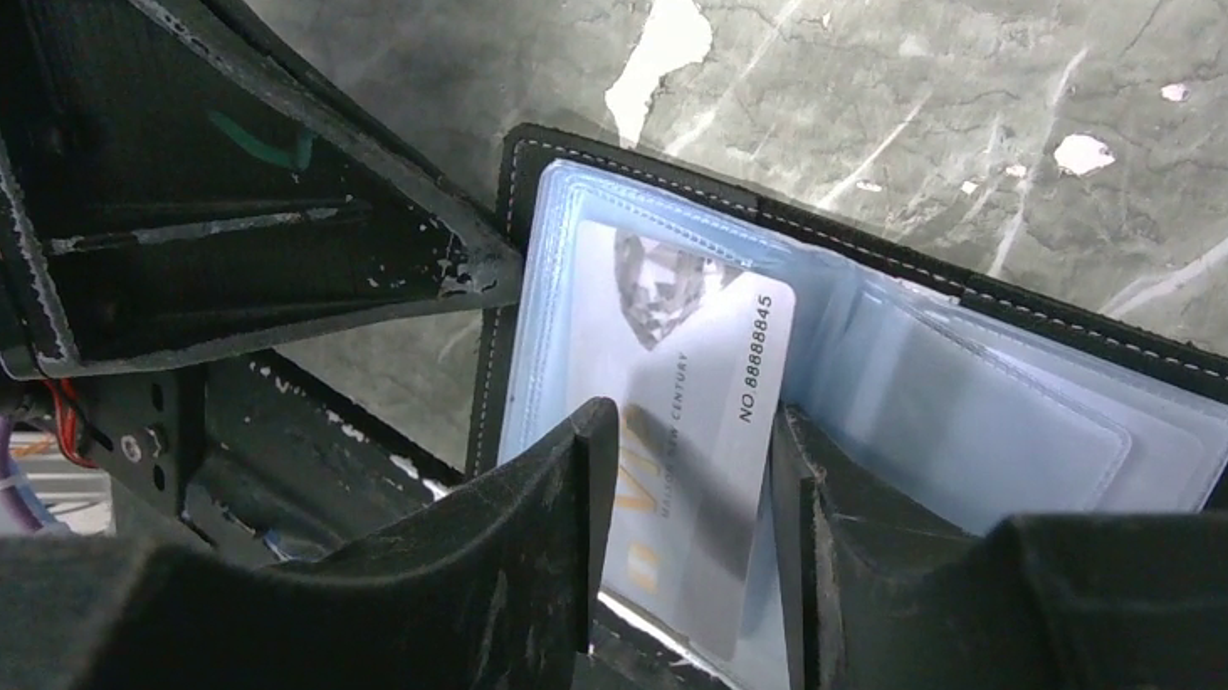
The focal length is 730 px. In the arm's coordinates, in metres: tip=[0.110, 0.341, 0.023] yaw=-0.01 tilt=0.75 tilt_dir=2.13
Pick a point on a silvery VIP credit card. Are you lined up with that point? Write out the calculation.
Silvery VIP credit card: at (679, 328)
Going straight down, the gripper lands at: (692, 420)
Error right in the picture ≈ -0.002 m
Error up in the picture ≈ 0.019 m
Picture right, in the arm's axes = (cos(yaw), sin(yaw)) = (cos(-0.01), sin(-0.01)) = (1.000, -0.010)
Picture up, in the arm's axes = (-sin(yaw), cos(yaw)) = (0.010, 1.000)
Move = error right × picture right + error up × picture up = -0.002 × (1.000, -0.010) + 0.019 × (0.010, 1.000) = (-0.002, 0.019) m
New position = tip + move = (0.110, 0.341) + (-0.002, 0.019) = (0.108, 0.360) m
Length of the move = √((-0.002)² + 0.019²) = 0.019 m
Lined up (within 0.02 m)? 0.019 < 0.02, so yes
